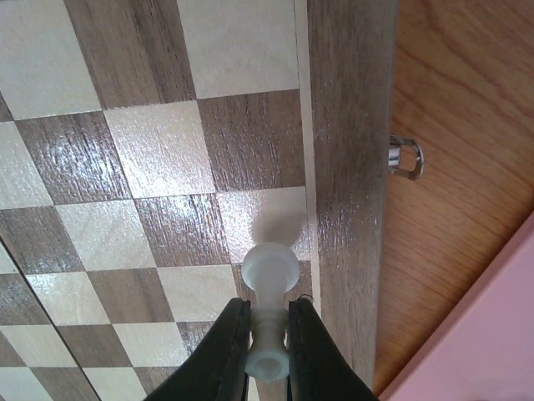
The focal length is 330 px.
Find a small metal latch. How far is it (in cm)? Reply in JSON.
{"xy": [397, 142], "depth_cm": 10.9}
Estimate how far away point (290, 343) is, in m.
0.074
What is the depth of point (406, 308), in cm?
16.2
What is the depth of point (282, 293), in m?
0.098
